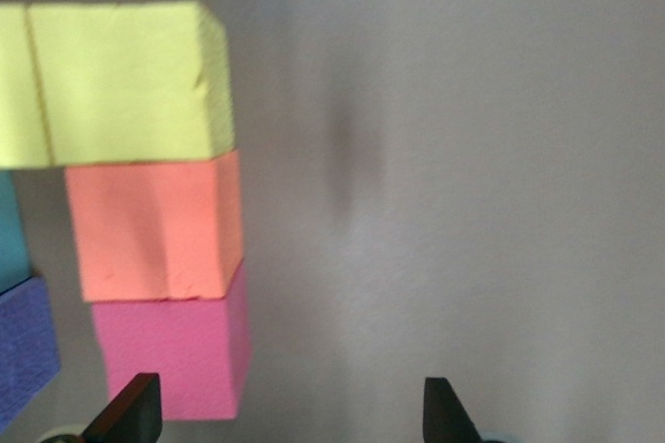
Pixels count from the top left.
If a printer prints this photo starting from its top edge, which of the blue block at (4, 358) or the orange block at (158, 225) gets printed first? The orange block
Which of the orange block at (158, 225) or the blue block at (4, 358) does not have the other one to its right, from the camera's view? The orange block
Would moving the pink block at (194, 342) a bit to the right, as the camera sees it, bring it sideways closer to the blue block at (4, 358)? No
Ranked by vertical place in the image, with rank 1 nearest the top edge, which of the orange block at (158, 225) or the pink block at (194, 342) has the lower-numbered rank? The orange block
